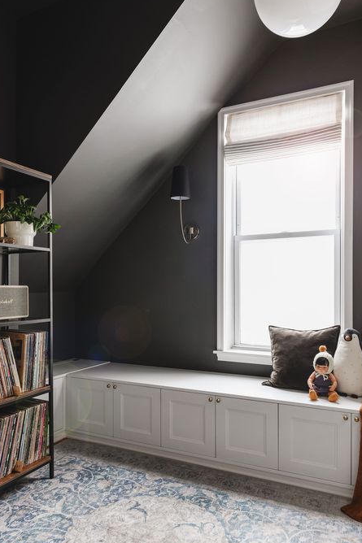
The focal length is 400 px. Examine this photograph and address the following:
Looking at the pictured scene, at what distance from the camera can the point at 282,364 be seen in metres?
2.65

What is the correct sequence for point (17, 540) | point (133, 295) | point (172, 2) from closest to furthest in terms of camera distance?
point (17, 540) → point (172, 2) → point (133, 295)

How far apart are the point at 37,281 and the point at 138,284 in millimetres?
831

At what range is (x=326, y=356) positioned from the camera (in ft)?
7.96

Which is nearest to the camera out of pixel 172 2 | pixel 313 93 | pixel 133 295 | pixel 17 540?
pixel 17 540

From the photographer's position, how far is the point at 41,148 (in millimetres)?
2664

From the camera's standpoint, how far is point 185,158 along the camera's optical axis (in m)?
3.30

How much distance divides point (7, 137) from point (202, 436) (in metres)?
2.36

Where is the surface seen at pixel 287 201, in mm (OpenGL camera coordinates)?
(800, 521, -3039)

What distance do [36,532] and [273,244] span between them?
7.64ft

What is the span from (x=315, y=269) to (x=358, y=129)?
98 cm

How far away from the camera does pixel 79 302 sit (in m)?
3.80

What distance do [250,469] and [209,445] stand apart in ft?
0.96

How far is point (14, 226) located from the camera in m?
2.30

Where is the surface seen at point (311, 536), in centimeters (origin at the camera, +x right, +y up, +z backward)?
(61, -124, -186)

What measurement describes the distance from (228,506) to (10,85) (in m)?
2.91

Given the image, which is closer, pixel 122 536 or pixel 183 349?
pixel 122 536

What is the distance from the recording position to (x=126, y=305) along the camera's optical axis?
356 centimetres

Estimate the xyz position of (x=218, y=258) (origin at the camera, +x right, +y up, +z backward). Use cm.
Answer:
(29, 10, -313)

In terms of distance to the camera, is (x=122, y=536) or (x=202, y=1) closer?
(x=122, y=536)

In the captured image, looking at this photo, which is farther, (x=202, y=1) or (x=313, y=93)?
(x=313, y=93)

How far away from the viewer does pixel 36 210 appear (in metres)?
2.66

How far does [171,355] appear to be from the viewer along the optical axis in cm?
334
